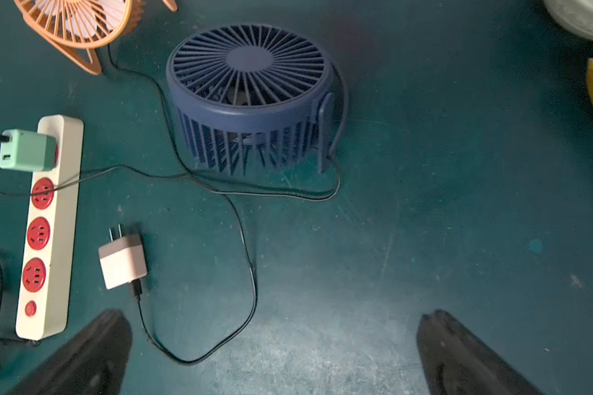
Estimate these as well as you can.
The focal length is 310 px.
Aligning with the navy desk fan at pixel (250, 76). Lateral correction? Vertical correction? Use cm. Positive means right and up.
[-1.5, 3.6]

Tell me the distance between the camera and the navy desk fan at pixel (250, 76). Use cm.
22.7

